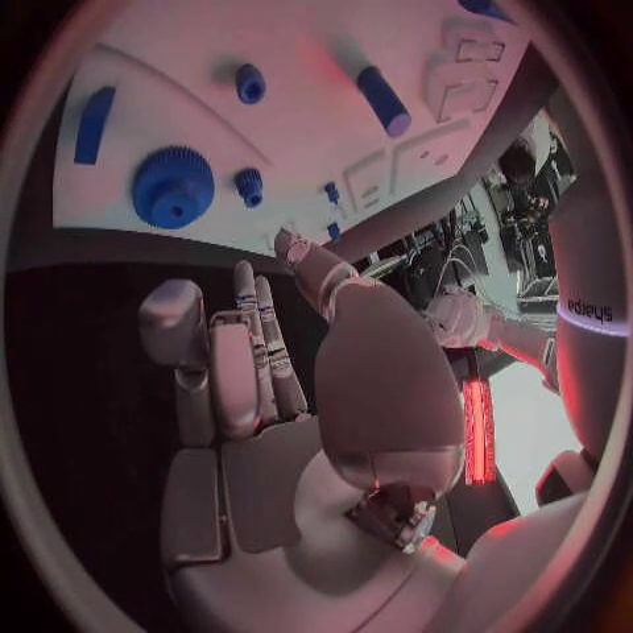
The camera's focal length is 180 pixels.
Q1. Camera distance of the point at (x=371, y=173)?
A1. The depth of the point at (x=371, y=173) is 18.1cm.

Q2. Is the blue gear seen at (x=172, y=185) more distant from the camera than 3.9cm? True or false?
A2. True.

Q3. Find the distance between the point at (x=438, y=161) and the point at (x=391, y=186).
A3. Straight-line distance, the point at (x=438, y=161) to the point at (x=391, y=186): 8.2cm.

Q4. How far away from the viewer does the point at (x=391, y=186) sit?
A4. Seen from the camera, the point at (x=391, y=186) lies at a depth of 22.6cm.

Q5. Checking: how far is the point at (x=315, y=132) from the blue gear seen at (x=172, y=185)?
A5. Going straight from the point at (x=315, y=132) to the blue gear seen at (x=172, y=185) covers 10.8cm.

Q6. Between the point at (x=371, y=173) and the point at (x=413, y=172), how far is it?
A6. The distance of the point at (x=413, y=172) from the point at (x=371, y=173) is about 8.4cm.

